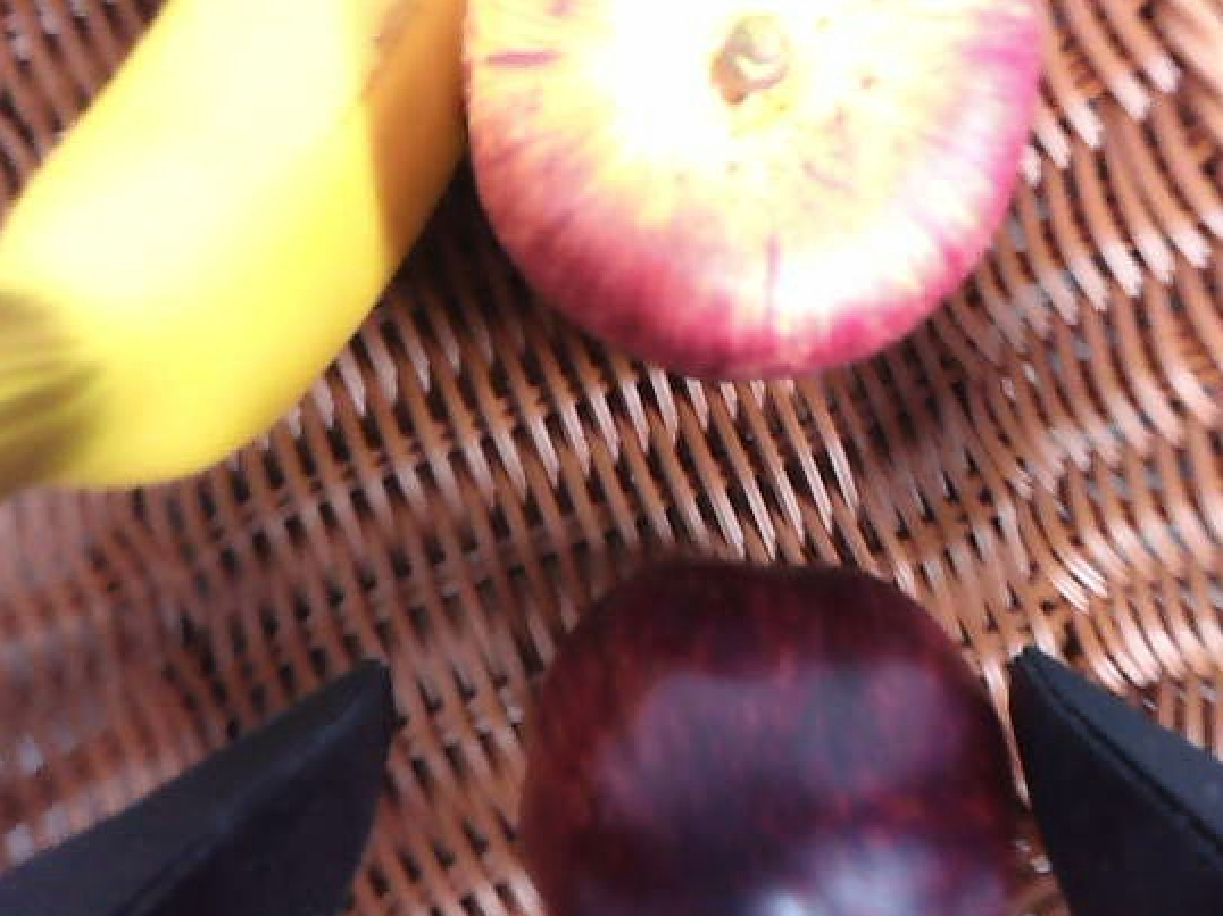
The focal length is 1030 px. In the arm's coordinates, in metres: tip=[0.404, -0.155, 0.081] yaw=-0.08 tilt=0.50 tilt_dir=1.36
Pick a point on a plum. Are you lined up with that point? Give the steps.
Plum: at (760, 773)
Where the gripper would land: (714, 683)
Gap right in the image ≈ 0.004 m
Gap up in the image ≈ -0.007 m
Image right, in the arm's axes = (cos(yaw), sin(yaw)) = (cos(-0.08), sin(-0.08)) = (0.997, -0.080)
Image up, in the arm's axes = (-sin(yaw), cos(yaw)) = (0.080, 0.997)
Move = gap right × image right + gap up × image up = 0.004 × (0.997, -0.080) + (-0.007) × (0.080, 0.997) = (0.003, -0.007) m
New position = tip + move = (0.404, -0.155) + (0.003, -0.007) = (0.407, -0.162) m
Distance to move = √(0.003² + (-0.007)²) = 0.008 m
Lined up (within 0.02 m)? 0.008 < 0.02, so yes
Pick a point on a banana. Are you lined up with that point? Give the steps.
Banana: at (210, 210)
Where the gripper would land: (714, 683)
Gap right in the image ≈ -0.054 m
Gap up in the image ≈ 0.051 m
Image right, in the arm's axes = (cos(yaw), sin(yaw)) = (cos(-0.08), sin(-0.08)) = (0.997, -0.080)
Image up, in the arm's axes = (-sin(yaw), cos(yaw)) = (0.080, 0.997)
Move = gap right × image right + gap up × image up = -0.054 × (0.997, -0.080) + 0.051 × (0.080, 0.997) = (-0.050, 0.055) m
New position = tip + move = (0.404, -0.155) + (-0.050, 0.055) = (0.354, -0.100) m
Distance to move = √((-0.050)² + 0.055²) = 0.074 m
Lined up (within 0.02 m)? 0.074 ≥ 0.02, so no
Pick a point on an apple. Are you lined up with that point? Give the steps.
Apple: at (746, 117)
Where the gripper would land: (714, 683)
Gap right in the image ≈ 0.003 m
Gap up in the image ≈ 0.063 m
Image right, in the arm's axes = (cos(yaw), sin(yaw)) = (cos(-0.08), sin(-0.08)) = (0.997, -0.080)
Image up, in the arm's axes = (-sin(yaw), cos(yaw)) = (0.080, 0.997)
Move = gap right × image right + gap up × image up = 0.003 × (0.997, -0.080) + 0.063 × (0.080, 0.997) = (0.008, 0.063) m
New position = tip + move = (0.404, -0.155) + (0.008, 0.063) = (0.412, -0.092) m
Distance to move = √(0.008² + 0.063²) = 0.064 m
Lined up (within 0.02 m)? 0.064 ≥ 0.02, so no
